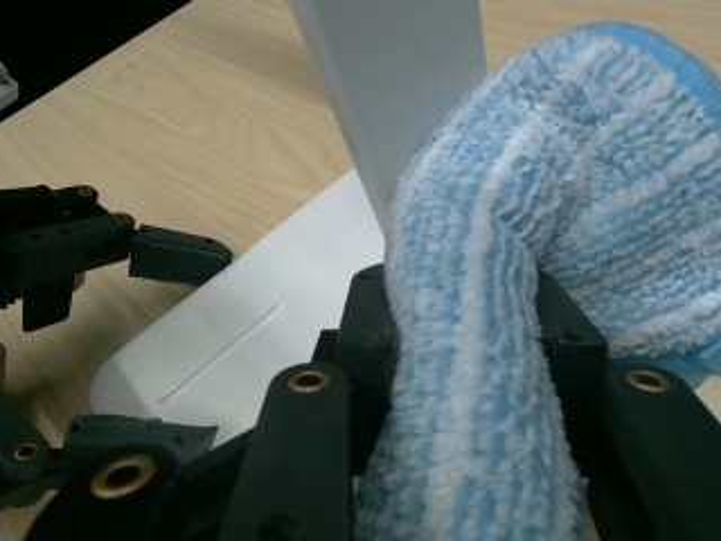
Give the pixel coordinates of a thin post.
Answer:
(395, 77)

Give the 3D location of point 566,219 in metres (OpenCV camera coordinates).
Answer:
(0.040, -0.010, 0.091)

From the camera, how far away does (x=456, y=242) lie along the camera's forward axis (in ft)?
0.270

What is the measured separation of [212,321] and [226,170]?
0.380ft

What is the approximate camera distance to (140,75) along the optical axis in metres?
0.399

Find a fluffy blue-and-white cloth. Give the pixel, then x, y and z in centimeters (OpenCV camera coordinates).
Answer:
(629, 204), at (5.1, -1.3, 8.8)

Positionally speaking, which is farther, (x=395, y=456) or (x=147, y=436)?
(x=147, y=436)

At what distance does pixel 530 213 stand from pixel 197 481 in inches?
2.65

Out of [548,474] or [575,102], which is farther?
[575,102]

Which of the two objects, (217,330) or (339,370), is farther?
(217,330)

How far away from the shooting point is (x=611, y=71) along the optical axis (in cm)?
8.1

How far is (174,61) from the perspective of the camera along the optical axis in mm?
399

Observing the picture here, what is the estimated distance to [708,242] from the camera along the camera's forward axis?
86 millimetres

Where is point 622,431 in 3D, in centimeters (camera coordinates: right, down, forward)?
(3.4, 2.1, 6.0)

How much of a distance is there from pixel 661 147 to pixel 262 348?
153 mm

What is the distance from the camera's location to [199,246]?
22.4cm

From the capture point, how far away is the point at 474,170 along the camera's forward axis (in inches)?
3.42

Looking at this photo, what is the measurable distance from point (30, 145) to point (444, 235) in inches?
15.65

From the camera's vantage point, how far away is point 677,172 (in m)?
0.083
